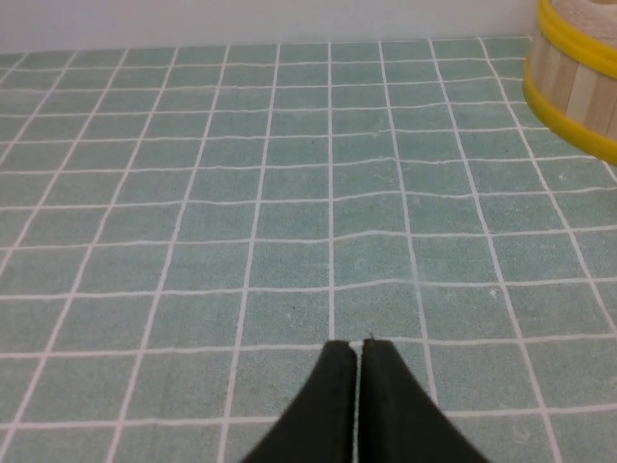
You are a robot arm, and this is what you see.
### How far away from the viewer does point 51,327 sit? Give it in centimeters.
roughly 31.0 cm

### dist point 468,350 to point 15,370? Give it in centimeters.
roughly 22.0 cm

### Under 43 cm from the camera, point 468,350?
yes

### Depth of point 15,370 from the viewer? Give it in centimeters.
roughly 29.1 cm

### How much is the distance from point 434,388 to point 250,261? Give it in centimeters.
roughly 12.9 cm

